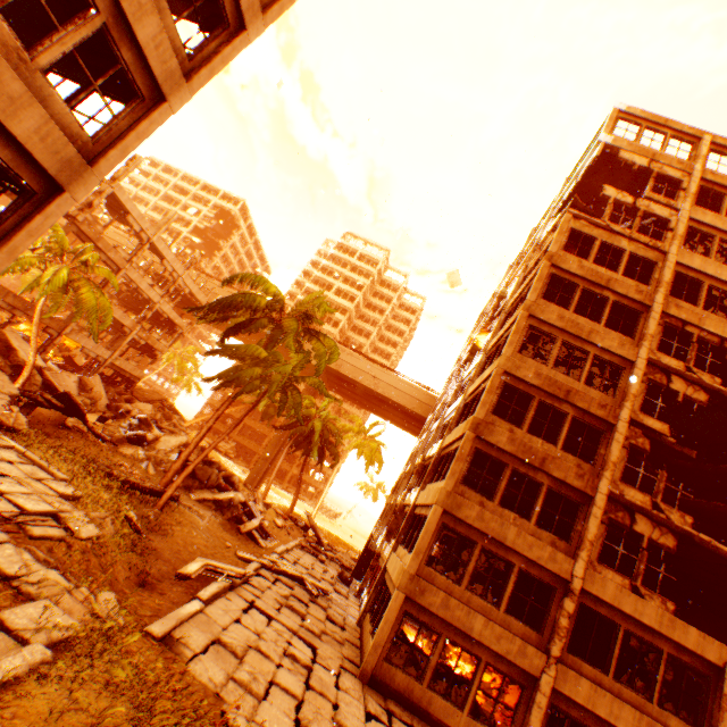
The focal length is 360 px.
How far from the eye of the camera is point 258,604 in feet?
39.4

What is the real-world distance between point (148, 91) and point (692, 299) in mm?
23877

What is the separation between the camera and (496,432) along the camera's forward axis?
13.9 metres

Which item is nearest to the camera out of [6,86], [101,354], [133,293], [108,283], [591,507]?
[6,86]

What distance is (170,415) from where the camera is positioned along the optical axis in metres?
32.4

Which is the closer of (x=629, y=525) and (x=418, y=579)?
(x=418, y=579)

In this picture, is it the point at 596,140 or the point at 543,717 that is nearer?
the point at 543,717

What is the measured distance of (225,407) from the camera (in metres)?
18.1

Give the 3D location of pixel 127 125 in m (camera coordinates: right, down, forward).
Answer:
(-4.97, -5.02, 7.67)

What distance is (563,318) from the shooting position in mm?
15750

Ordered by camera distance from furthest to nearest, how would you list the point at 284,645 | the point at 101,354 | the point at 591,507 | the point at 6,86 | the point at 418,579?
the point at 101,354 → the point at 591,507 → the point at 418,579 → the point at 284,645 → the point at 6,86

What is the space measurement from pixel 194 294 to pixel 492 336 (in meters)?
28.5

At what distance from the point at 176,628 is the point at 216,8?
49.3 ft

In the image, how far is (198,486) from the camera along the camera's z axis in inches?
819

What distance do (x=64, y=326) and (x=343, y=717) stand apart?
92.3 ft

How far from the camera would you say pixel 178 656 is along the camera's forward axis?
754 cm

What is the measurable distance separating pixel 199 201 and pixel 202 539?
78.3 meters

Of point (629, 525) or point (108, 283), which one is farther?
point (108, 283)

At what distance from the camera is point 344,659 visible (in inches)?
468

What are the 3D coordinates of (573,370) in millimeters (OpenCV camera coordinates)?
(10468, 369, 18156)

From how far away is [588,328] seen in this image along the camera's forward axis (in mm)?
15594

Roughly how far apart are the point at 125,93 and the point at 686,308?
21.6m

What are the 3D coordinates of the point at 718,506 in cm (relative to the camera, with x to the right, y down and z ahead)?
(1595, 640, 1633)
